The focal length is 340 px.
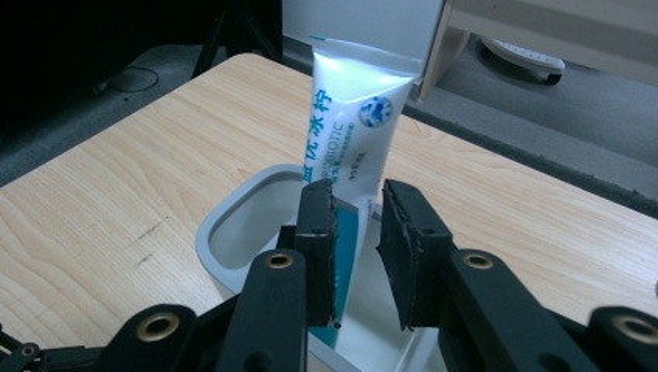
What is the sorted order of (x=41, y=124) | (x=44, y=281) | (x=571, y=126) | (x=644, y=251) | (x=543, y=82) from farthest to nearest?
1. (x=543, y=82)
2. (x=571, y=126)
3. (x=41, y=124)
4. (x=644, y=251)
5. (x=44, y=281)

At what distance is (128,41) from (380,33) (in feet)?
3.412

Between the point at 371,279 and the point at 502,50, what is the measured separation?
5.705ft

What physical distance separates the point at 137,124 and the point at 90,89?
4.334 feet

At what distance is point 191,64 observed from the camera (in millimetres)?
1613

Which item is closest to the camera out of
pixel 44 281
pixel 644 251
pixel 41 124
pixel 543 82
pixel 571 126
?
pixel 44 281

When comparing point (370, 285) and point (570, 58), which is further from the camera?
point (570, 58)

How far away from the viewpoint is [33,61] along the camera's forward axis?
114.7 cm

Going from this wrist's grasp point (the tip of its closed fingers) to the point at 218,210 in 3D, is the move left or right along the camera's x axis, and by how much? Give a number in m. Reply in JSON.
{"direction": "left", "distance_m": 0.064}

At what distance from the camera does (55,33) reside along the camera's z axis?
115.6 cm

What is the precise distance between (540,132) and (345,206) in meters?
1.496

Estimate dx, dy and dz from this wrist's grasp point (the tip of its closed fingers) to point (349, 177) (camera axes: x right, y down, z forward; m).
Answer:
(0.000, -0.010, 0.032)

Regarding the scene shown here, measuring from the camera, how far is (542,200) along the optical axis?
33.3 cm

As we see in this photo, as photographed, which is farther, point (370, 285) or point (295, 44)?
point (295, 44)

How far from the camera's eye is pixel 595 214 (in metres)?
0.324

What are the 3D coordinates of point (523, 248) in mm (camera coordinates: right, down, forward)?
(172, 56, 295)

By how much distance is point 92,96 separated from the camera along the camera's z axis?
141.8 cm

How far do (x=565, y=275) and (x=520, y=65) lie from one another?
162.6 centimetres

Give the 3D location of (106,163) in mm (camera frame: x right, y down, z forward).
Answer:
(-224, -22, 338)

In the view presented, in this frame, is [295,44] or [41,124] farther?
[295,44]

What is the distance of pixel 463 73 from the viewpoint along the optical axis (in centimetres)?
162.8

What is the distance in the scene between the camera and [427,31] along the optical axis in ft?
4.124

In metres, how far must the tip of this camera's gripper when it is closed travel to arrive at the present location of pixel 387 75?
0.046

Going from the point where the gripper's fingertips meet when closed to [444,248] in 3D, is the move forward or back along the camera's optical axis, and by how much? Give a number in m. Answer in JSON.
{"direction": "back", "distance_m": 0.040}

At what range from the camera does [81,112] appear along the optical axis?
1347 millimetres

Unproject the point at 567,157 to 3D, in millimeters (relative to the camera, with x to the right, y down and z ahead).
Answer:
(909, -108, 1275)

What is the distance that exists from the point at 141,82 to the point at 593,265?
5.550 ft
